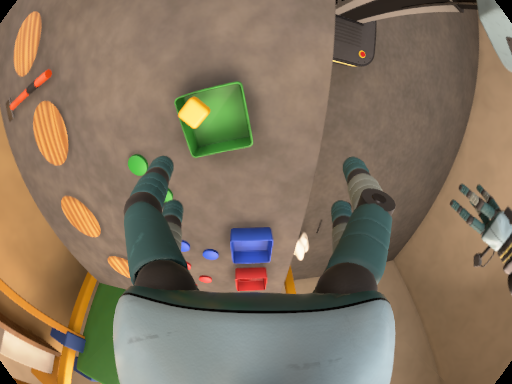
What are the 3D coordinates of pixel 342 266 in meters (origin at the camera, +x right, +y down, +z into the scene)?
(0.024, 0.021, 0.045)

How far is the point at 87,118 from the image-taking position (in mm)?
315

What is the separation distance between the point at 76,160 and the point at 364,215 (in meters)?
0.689

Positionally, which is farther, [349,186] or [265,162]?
[265,162]

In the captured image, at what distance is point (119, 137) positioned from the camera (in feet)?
1.197

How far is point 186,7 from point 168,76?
0.519 feet

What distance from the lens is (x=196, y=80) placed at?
0.316 m

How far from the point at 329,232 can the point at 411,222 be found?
1.532 meters

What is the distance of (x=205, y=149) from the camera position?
0.385 meters

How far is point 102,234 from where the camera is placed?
57.6 cm

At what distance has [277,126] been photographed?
0.391 metres

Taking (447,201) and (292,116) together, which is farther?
(447,201)

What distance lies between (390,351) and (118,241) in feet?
2.803

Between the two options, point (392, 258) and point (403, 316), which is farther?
point (392, 258)

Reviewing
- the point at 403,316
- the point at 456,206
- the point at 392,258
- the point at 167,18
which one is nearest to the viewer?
the point at 456,206

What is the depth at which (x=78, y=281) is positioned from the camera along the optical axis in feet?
3.449

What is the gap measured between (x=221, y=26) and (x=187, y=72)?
118 mm

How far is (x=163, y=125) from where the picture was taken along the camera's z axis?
1.200ft

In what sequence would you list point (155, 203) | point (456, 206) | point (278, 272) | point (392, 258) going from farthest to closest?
point (392, 258)
point (278, 272)
point (456, 206)
point (155, 203)

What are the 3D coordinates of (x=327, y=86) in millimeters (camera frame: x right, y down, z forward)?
(156, -230, 336)

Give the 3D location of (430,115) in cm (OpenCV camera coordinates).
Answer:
(173.0, -75.8, 112.9)

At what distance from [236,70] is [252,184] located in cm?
28.0

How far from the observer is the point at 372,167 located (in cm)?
147.1
